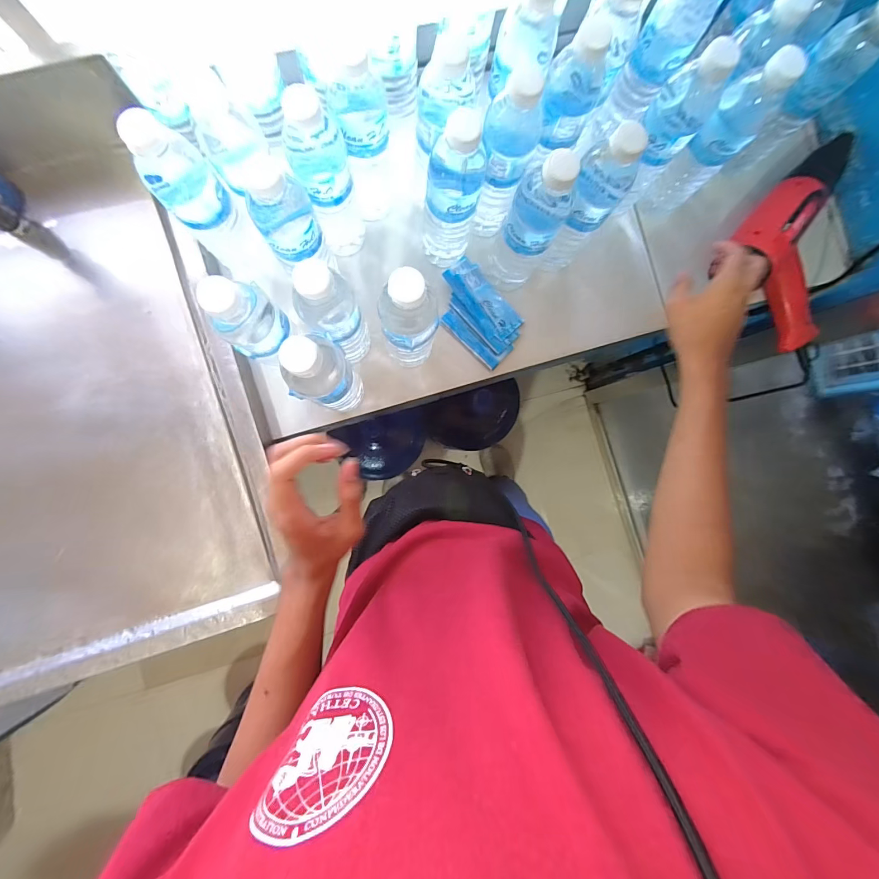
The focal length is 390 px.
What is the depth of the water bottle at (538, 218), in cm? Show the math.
Edges: (567, 148), (507, 290)
True size ≈ 17.6 cm
Size in the image = √((567 − 507)² + (290 − 148)²) = 154 px
Depth = focal length × true size ÷ size in the image = 390 × 17.6 ÷ 154 = 44.6 cm
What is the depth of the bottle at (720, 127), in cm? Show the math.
Edges: (795, 45), (658, 217)
True size ≈ 26.4 cm
Size in the image = √((795 − 658)² + (217 − 45)²) = 220 px
Depth = focal length × true size ÷ size in the image = 390 × 26.4 ÷ 220 = 46.8 cm
